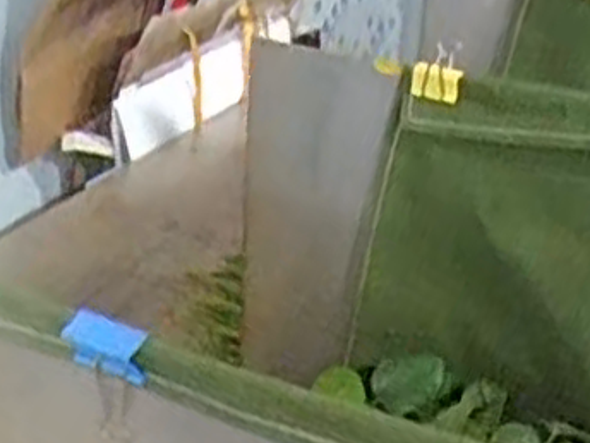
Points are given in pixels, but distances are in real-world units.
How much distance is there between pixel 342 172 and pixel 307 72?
0.255 ft

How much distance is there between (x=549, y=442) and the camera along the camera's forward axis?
2.487ft

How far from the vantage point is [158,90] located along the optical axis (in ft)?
5.350

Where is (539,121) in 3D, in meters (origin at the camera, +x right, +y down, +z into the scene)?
(0.161, -0.066, 0.732)

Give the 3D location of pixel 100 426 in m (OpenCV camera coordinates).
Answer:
(-0.080, 0.084, 0.445)

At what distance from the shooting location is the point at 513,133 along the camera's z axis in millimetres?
745

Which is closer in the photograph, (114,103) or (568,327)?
(568,327)

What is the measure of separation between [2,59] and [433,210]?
846mm

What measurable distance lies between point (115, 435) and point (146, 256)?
1.038 meters

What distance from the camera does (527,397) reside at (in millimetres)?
811

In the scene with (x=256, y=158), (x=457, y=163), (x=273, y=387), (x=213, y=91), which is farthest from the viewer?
(x=213, y=91)

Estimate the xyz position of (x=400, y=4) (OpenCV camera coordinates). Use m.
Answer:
(0.267, -0.551, 2.814)

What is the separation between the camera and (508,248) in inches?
31.00

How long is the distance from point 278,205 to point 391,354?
14.5cm

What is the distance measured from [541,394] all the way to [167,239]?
0.767 m

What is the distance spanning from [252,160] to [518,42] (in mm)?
457

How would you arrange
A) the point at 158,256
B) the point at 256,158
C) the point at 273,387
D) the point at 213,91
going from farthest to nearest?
the point at 213,91 → the point at 158,256 → the point at 256,158 → the point at 273,387

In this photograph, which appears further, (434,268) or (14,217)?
(14,217)

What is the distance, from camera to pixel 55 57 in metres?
1.494

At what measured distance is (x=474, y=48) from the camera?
1.225 m

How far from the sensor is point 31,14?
1449 millimetres

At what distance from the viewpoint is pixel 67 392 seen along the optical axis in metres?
0.444
